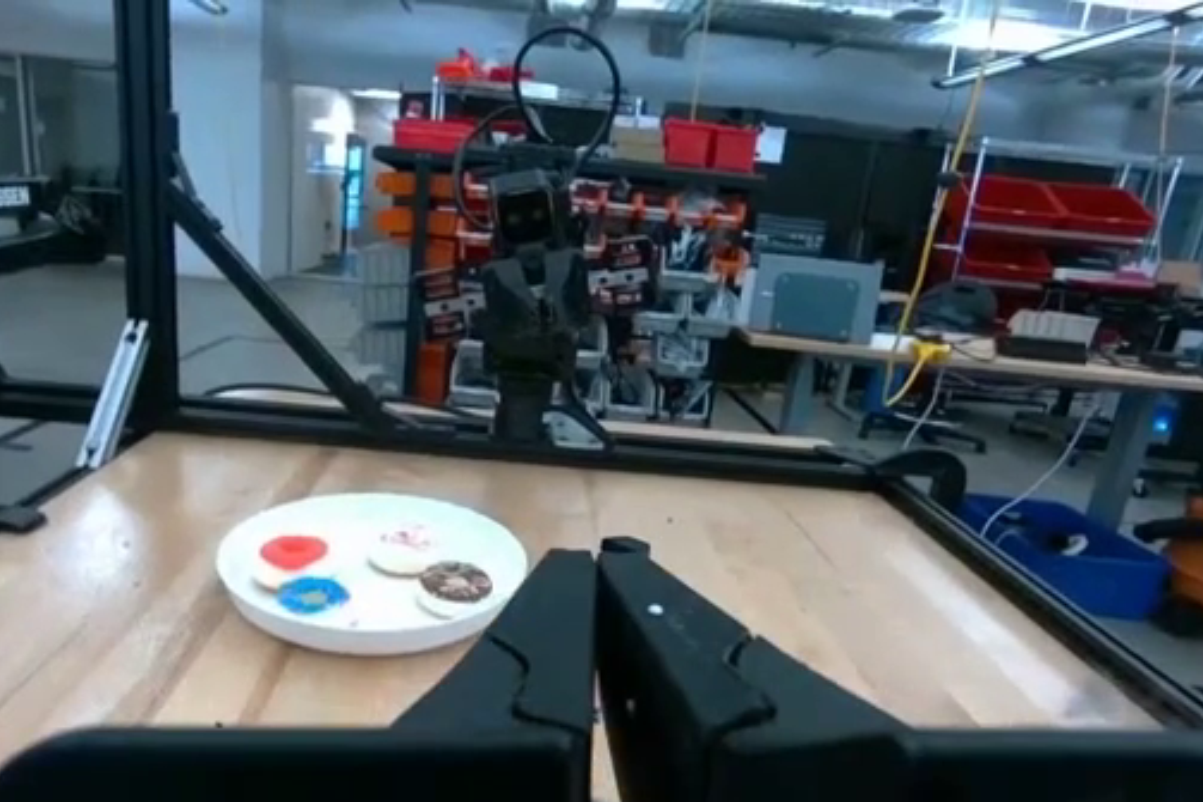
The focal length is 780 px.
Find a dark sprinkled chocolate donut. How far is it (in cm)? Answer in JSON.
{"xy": [455, 582], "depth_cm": 47.6}
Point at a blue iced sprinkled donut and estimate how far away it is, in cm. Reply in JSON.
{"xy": [312, 594], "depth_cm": 44.9}
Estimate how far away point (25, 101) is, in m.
4.300
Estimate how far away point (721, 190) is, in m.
2.252
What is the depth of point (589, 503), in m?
0.675
